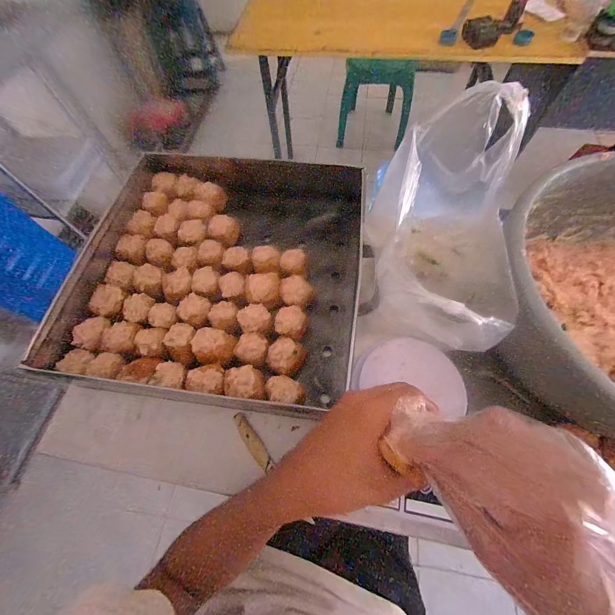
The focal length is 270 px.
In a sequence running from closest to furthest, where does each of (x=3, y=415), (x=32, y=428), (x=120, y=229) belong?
(x=3, y=415) < (x=32, y=428) < (x=120, y=229)

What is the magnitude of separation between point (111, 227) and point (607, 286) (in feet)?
2.405

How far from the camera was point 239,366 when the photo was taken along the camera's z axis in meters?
0.358

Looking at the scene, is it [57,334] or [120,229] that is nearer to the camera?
[57,334]

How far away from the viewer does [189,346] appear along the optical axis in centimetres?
37.4

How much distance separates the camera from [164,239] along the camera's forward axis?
45.2 cm

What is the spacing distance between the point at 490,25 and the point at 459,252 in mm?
1065

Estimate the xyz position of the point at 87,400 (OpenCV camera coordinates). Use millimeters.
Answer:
(-309, 132, 387)

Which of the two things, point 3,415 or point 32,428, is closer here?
point 3,415

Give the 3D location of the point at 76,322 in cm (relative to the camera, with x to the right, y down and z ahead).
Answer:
(-31.7, 2.1, 37.8)

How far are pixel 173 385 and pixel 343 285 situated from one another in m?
0.285

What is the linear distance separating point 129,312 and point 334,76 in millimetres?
2021

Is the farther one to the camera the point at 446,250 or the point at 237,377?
the point at 446,250

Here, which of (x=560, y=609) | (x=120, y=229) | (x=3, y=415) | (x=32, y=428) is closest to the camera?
(x=560, y=609)

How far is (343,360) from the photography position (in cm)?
40.4

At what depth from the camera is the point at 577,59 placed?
0.884m

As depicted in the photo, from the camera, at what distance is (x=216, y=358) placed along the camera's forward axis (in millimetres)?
363

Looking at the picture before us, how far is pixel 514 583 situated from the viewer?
146 millimetres

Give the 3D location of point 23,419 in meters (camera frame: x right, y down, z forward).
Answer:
(-0.364, 0.144, 0.353)

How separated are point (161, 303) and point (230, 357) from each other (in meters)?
0.141

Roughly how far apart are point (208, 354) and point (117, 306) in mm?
164

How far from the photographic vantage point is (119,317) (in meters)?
0.391

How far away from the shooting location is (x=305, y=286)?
1.340 feet
